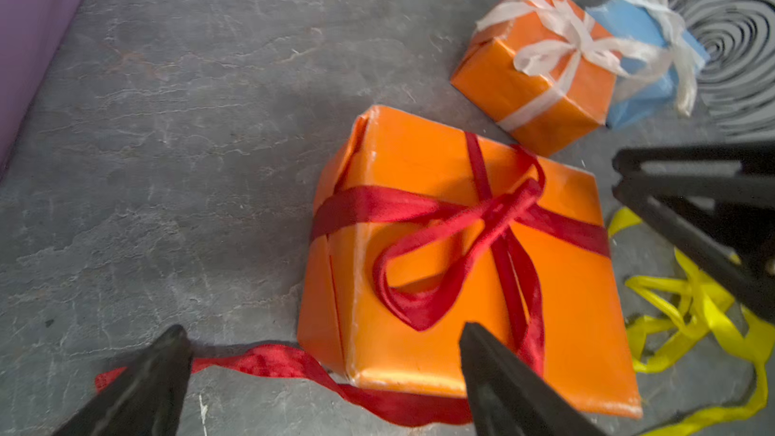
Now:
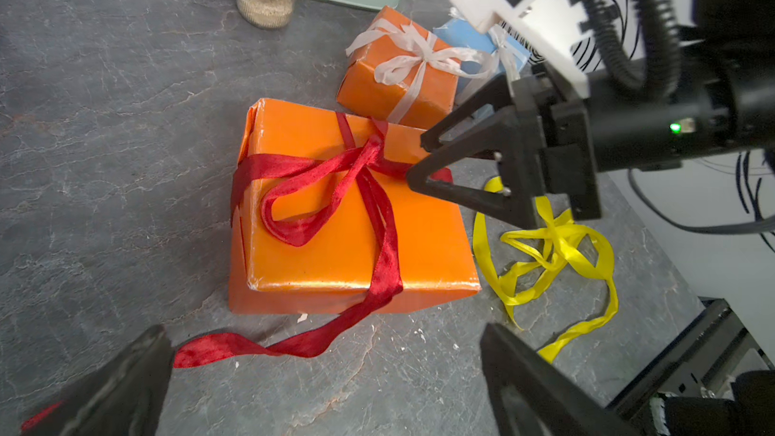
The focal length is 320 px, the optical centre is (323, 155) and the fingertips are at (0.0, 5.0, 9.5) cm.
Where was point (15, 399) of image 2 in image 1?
[109, 350]
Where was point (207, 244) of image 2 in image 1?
[299, 226]
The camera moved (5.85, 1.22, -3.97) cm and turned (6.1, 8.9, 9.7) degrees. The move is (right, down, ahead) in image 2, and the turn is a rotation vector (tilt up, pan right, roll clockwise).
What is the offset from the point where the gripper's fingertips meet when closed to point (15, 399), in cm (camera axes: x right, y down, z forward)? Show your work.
In image 1: (109, 350)
Lens distortion: small
Corrected for the turn = (109, 350) rotated by (-6.1, -8.9, -9.7) degrees = (53, 477)
Parallax in y = 477 − 399 = 78 px
Pixels from centre = 477 − 155 = 322 px
Depth = (focal length × move down − pixels from centre × move ahead) / parallax = (320 × 1.22 − 322 × (-3.97)) / 78 = (390.4 − (-1278.34)) / 78 = 1668.74 / 78 = 21.4 cm
Right of the camera ≈ -20.8 cm
Down from the camera ≈ 15.3 cm
Offset = (right, down, depth) − fingertips = (-20.8, 15.3, 21.4) − (0.0, 5.0, 9.5) = (-20.8, 10.3, 11.9) cm
Would closing now pinch that exact spot? no
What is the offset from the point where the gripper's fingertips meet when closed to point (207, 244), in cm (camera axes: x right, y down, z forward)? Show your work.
In image 1: (299, 226)
Lens distortion: small
Corrected for the turn = (299, 226) rotated by (-6.1, -8.9, -9.7) degrees = (263, 272)
Parallax in x = 263 − 207 = 56 px
Pixels from centre = 263 − 323 = -60 px
Depth = (focal length × move right − pixels from centre × move ahead) / parallax = (320 × 5.85 − (-60) × (-3.97)) / 56 = (1872 − 238.2) / 56 = 1633.8 / 56 = 29.2 cm
Right of the camera ≈ -10.6 cm
Down from the camera ≈ 7.6 cm
Offset = (right, down, depth) − fingertips = (-10.6, 7.6, 29.2) − (0.0, 5.0, 9.5) = (-10.6, 2.6, 19.7) cm
Would closing now pinch that exact spot? no
